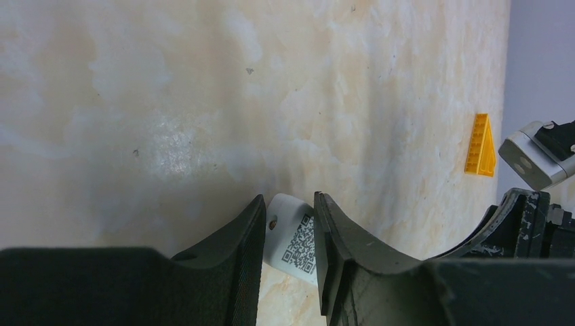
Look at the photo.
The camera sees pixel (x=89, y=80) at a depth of 10cm.
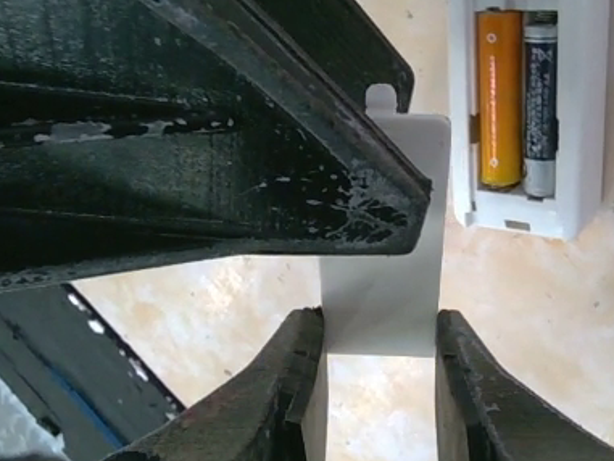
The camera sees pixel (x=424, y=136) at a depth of 12cm.
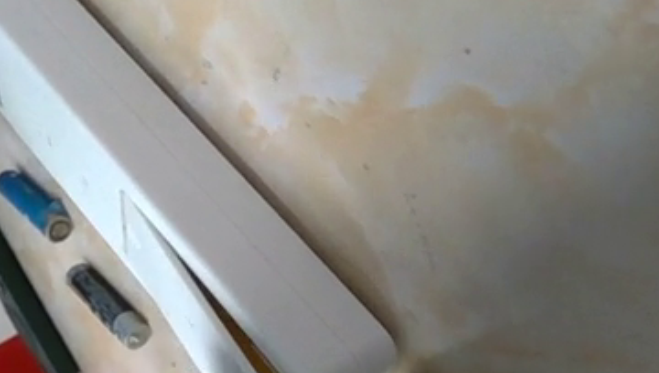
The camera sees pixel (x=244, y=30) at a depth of 14cm.
